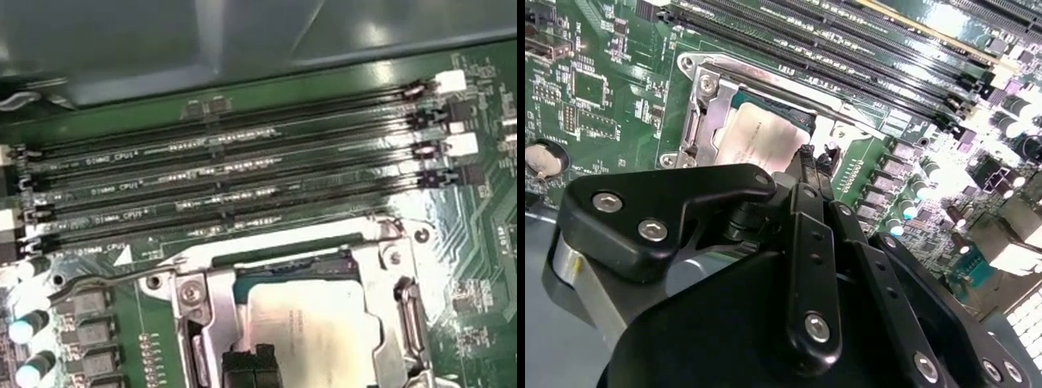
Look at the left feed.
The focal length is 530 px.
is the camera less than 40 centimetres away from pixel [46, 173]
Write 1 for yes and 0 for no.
1
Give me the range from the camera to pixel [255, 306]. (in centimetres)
Pixel [255, 306] is at a depth of 17.6 centimetres.
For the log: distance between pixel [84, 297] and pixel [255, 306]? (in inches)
Between pixel [84, 297] and pixel [255, 306], the distance is 2.2 inches.
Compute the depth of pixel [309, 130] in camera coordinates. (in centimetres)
The camera is separated from pixel [309, 130] by 18.4 centimetres.
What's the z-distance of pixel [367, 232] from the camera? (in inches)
In camera coordinates, pixel [367, 232] has a depth of 7.3 inches.
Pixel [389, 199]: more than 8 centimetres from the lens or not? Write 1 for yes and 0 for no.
1
